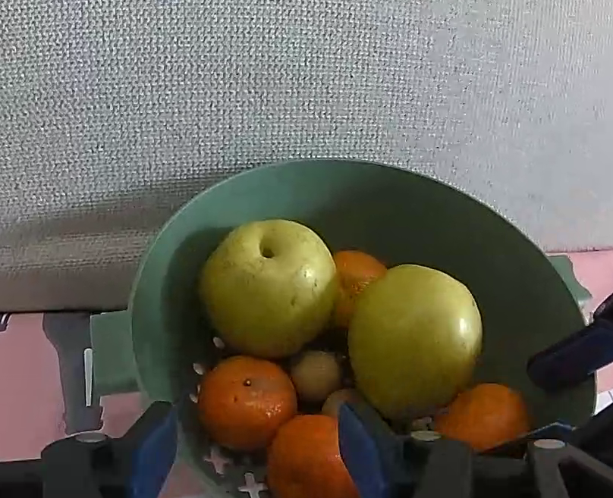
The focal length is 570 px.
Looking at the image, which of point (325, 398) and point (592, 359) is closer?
point (592, 359)

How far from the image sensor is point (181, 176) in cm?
28.1

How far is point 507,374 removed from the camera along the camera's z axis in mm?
263

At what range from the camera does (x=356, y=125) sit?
11.70 inches

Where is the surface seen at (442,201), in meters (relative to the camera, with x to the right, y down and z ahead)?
(0.069, -0.025, 0.283)

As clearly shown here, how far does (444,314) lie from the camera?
0.726ft

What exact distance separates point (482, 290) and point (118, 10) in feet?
0.737

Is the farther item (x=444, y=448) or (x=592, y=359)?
(x=592, y=359)

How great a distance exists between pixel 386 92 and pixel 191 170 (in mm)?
110

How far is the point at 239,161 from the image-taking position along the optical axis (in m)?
0.286

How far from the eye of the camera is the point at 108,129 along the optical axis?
10.08 inches

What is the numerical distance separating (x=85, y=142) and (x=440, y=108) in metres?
0.191

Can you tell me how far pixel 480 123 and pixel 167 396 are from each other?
0.767ft

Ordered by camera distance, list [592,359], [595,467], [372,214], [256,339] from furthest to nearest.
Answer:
[372,214], [256,339], [592,359], [595,467]

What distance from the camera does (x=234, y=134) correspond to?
278mm

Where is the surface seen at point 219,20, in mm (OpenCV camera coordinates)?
(-39, -107, 248)

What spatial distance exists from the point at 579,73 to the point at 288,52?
199mm

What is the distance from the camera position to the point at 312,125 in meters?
0.290

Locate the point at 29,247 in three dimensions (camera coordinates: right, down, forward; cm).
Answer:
(-14.6, -0.2, 27.5)

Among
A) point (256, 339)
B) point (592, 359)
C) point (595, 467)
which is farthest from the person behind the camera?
point (256, 339)

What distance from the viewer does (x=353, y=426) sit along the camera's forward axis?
0.427ft

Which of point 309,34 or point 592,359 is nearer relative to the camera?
point 592,359

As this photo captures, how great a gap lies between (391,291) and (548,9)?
0.687 ft
